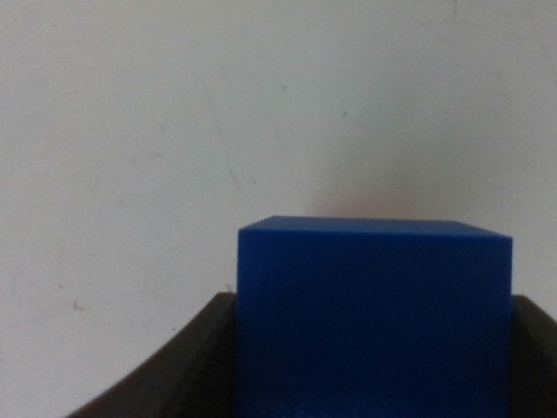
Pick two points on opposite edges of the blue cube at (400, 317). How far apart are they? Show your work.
True size ~ 5.3 cm
Opposite edges: (236, 317), (509, 317)
Size in the image = 509 - 236 = 273 px
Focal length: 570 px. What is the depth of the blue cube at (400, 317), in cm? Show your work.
Distance from the camera = focal length * true size / size in the image = 570 * 5.3 / 273 = 11.1 cm
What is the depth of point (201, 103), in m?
0.26
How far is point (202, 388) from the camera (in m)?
0.09
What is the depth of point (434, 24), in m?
0.27
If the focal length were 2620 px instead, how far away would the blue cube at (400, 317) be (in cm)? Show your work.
Distance from the camera = focal length * true size / size in the image = 2620 * 5.3 / 273 = 50.9 cm
